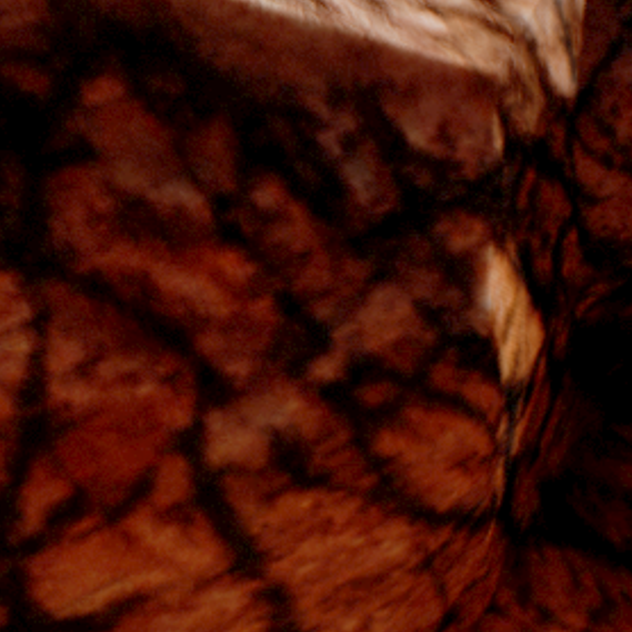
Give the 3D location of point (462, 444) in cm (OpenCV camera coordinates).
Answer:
(62, 56, 347)

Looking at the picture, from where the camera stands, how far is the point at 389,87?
3.24 meters

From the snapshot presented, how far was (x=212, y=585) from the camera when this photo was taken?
10.2ft

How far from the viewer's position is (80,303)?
267cm

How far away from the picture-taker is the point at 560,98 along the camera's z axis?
433cm

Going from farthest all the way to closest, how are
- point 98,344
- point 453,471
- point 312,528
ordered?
point 453,471
point 312,528
point 98,344

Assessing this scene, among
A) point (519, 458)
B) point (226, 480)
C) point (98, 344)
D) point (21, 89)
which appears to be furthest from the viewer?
point (519, 458)

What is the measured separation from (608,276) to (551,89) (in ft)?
4.22

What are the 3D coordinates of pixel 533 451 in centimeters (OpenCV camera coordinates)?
(125, 80, 478)

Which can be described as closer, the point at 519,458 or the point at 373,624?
the point at 373,624

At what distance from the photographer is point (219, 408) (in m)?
2.98

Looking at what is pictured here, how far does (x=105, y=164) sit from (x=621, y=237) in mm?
3472

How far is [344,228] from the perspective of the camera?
3.20 meters

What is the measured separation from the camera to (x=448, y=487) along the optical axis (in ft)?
11.7

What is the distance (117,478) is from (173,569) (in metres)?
0.46

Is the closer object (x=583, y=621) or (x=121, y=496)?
(x=121, y=496)

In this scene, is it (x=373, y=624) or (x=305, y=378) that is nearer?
(x=305, y=378)

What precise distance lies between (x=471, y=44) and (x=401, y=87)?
0.50 m

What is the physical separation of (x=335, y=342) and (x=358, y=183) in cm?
69

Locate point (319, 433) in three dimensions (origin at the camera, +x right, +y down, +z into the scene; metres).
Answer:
(-0.01, 0.49, 3.17)

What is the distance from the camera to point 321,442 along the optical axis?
3171 mm

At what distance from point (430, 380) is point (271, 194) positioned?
110cm

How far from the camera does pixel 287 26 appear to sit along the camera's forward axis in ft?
9.76
